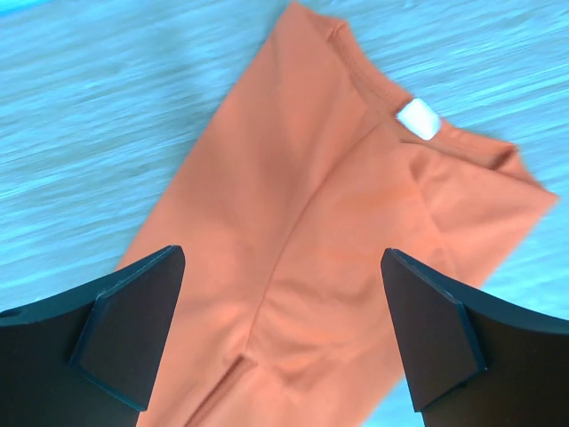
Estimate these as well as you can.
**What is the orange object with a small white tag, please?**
A piece of clothing

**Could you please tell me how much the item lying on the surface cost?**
Can't tell from the photo

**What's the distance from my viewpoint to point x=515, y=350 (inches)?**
around 2.5 in

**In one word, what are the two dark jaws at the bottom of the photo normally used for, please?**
Gripping

